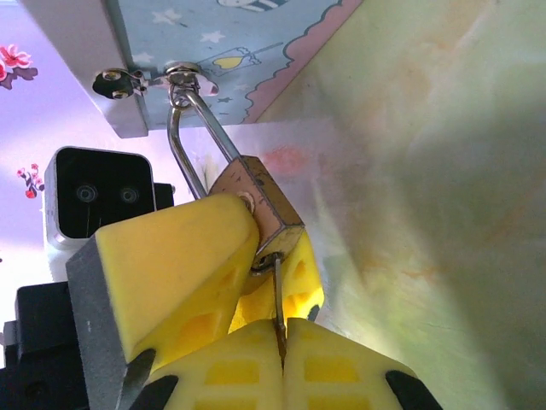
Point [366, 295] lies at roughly 10.0 cm from the camera.
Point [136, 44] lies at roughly 8.5 cm from the camera.
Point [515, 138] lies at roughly 5.0 cm from the camera.
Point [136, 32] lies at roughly 8.0 cm from the camera.
